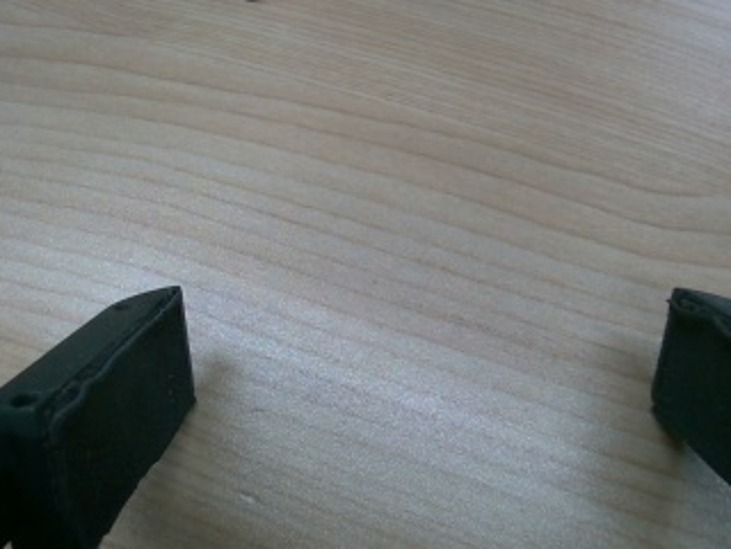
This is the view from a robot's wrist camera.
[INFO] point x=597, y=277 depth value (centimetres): 11.5
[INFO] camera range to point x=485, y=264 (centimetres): 11.7
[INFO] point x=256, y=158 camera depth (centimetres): 13.1
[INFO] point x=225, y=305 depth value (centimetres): 11.4
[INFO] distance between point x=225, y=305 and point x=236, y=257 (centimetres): 1.2
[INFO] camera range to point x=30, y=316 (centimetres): 11.4
